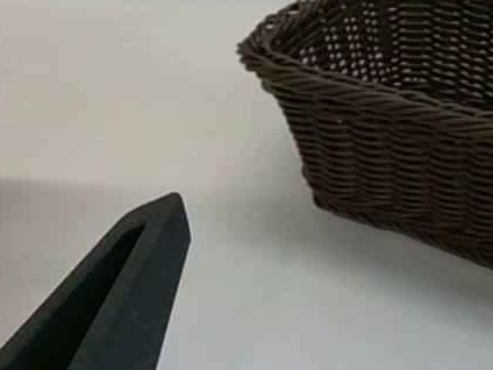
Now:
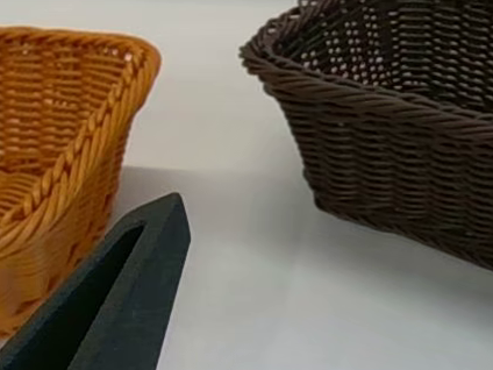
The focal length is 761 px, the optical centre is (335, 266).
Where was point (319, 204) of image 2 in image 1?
[317, 201]
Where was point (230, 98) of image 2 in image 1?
[230, 96]
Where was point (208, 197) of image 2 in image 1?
[205, 195]
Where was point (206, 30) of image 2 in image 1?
[205, 27]
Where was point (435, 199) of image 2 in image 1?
[434, 197]
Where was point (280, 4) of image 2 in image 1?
out of view
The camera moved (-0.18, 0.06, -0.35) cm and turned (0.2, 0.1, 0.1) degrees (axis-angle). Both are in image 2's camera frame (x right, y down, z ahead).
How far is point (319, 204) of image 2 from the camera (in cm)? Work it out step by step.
Match in image 1: (317, 201)
Lens distortion: small
Corrected for the turn = (317, 201) rotated by (-0.2, -0.1, -0.1) degrees = (316, 204)
Parallax in x = 316 − 319 = -3 px, too small to triangulate
Depth by eye ≈ 46.1 cm
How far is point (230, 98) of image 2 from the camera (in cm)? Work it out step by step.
Match in image 1: (230, 96)
Lens distortion: small
Corrected for the turn = (230, 96) rotated by (-0.2, -0.1, -0.1) degrees = (228, 99)
Parallax in x = 228 − 230 = -2 px, too small to triangulate
Depth by eye ≈ 58.0 cm
